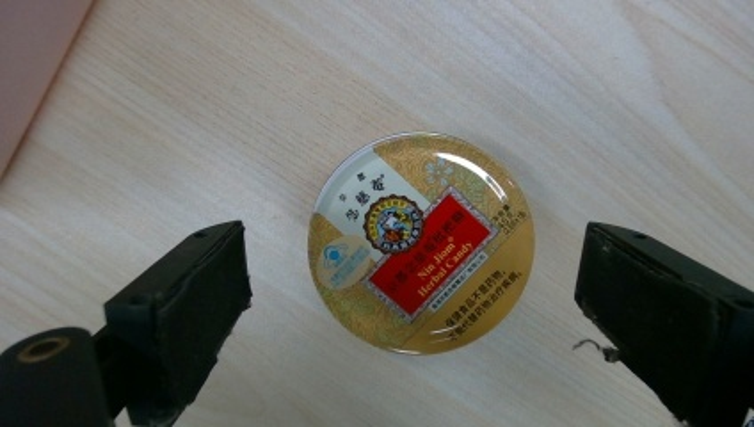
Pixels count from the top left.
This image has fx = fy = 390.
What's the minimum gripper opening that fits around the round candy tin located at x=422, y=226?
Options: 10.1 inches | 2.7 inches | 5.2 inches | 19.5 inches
2.7 inches

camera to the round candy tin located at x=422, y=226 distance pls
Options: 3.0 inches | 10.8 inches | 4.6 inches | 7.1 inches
4.6 inches

